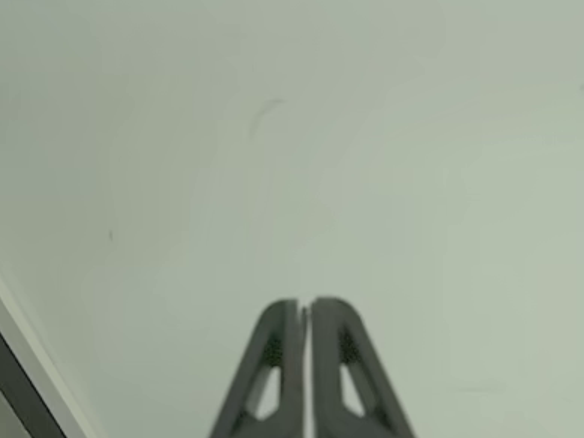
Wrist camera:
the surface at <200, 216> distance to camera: 64 centimeters
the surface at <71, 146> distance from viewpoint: 62 centimeters
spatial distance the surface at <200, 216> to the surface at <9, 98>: 18 centimeters
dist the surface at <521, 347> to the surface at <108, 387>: 41 centimeters
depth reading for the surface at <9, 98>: 61 centimeters
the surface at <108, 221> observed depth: 65 centimeters
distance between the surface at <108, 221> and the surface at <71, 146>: 7 centimeters
